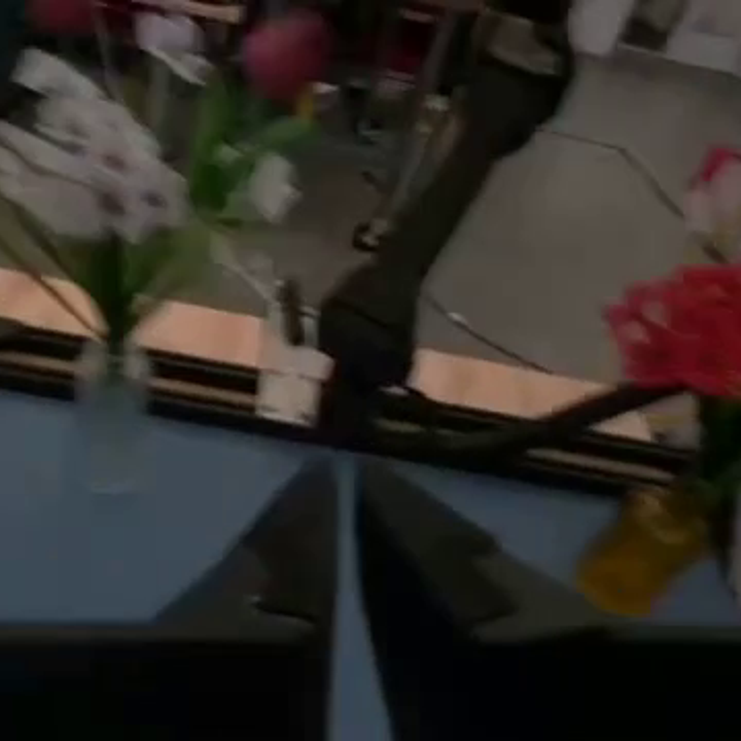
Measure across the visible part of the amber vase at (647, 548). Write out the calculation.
Real size ≈ 6.2 cm
Opposite edges: (616, 518), (677, 577)
Size in the image = √((677 - 616)² + (577 - 518)²) = 85 px
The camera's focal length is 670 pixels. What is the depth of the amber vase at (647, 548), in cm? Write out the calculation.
Depth = focal length · real size / size in the image = 670 · 6.2 / 85 = 48.9 cm
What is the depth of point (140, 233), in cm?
35.7
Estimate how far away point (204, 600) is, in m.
0.06
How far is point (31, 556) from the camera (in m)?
0.48
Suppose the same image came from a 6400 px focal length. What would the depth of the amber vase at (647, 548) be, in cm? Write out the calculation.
Depth = focal length · real size / size in the image = 6400 · 6.2 / 85 = 466.8 cm
